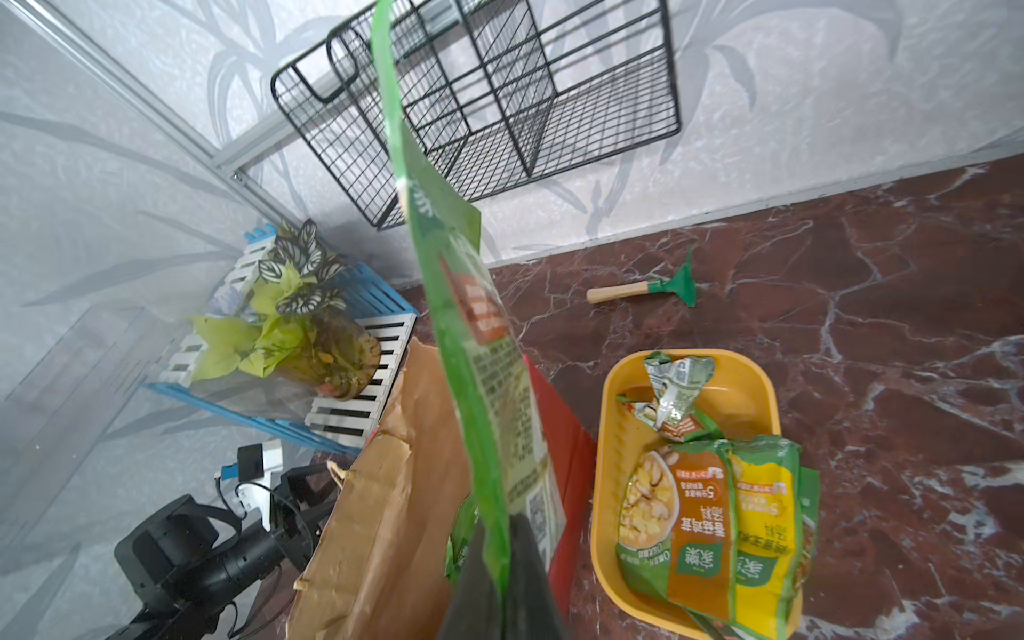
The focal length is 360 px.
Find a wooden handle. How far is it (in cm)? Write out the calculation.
Location: (602, 294)
Edge pixels: (586, 297), (647, 288)
Span in the image = √((647 - 586)² + (297 - 288)²) = 62 px
Actual span ≈ 8.8 cm
Depth = focal length · actual span / span in the image = 360 · 8.8 / 62 = 51.1 cm
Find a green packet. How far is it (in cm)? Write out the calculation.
Location: (677, 516)
Edge pixels: (618, 528), (736, 531)
Span in the image = √((736 - 618)² + (531 - 528)²) = 118 px
Actual span ≈ 12.0 cm
Depth = focal length · actual span / span in the image = 360 · 12.0 / 118 = 36.6 cm
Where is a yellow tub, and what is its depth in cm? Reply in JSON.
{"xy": [737, 396], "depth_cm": 40.8}
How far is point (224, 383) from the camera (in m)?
0.674
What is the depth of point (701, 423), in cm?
37.6
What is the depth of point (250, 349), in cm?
55.1
